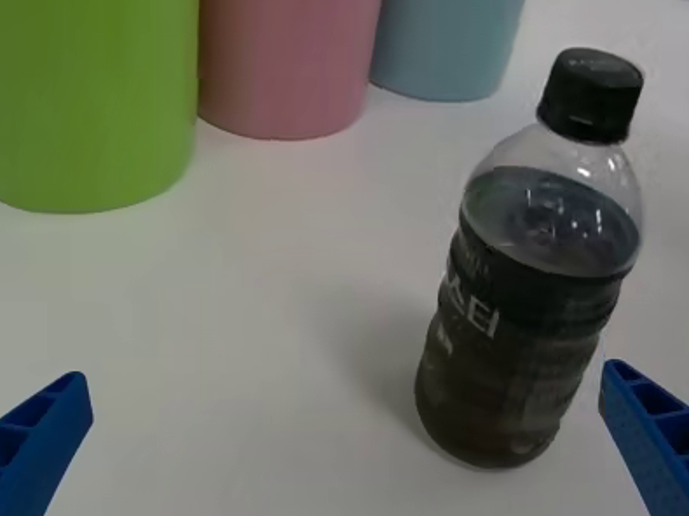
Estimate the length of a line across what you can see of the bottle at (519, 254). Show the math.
Actual size: about 6.4 cm
Endpoints: (453, 237), (623, 281)
Size in pixels = sqrt((623 - 453)^2 + (281 - 237)^2) = 176 px
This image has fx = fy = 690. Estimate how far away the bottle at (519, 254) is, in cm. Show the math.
Distance = focal length * actual size / size in pixels = 690 * 6.4 / 176 = 25.1 cm
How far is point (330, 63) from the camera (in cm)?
49.8
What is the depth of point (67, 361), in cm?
33.0
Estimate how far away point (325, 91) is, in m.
0.511
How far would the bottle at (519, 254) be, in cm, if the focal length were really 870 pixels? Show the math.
Distance = focal length * actual size / size in pixels = 870 * 6.4 / 176 = 31.6 cm
